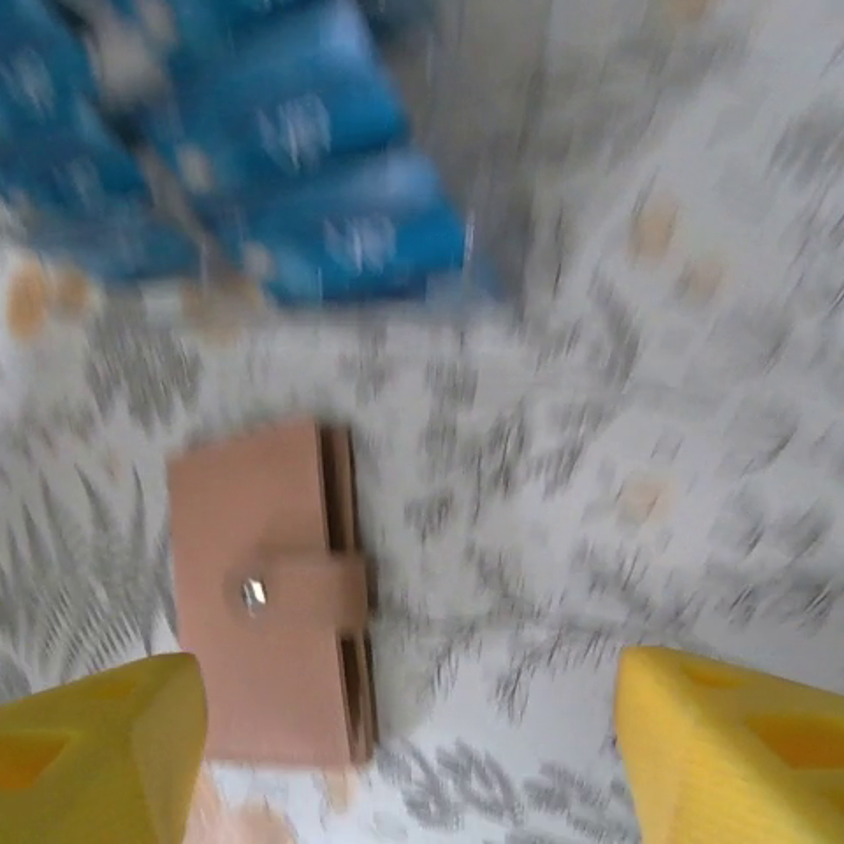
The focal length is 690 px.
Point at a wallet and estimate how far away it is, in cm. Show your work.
Location: (269, 567)
Edge pixels: (260, 430), (284, 765)
Span in pixels = √((284 − 260)² + (765 − 430)²) = 336 px
Physical span ≈ 10.2 cm
Distance from the camera = focal length × physical span ÷ span in pixels = 690 × 10.2 ÷ 336 = 20.9 cm
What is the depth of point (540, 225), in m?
0.190
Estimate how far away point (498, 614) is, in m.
0.188
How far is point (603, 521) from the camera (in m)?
0.174
